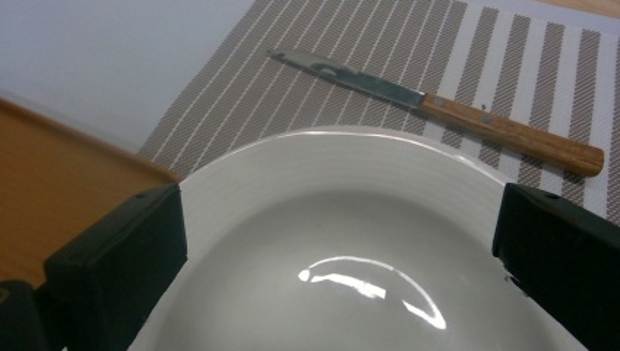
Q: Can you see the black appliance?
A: no
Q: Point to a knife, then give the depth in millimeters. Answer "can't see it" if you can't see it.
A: (439, 106), 186 millimetres
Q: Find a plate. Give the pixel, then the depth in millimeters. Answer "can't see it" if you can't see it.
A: (344, 242), 151 millimetres
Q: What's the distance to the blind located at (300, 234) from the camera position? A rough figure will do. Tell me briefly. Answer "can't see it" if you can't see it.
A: can't see it
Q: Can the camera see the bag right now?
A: no
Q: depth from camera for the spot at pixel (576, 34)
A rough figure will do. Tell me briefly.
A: The z-distance from the camera to the spot at pixel (576, 34) is 222 millimetres.
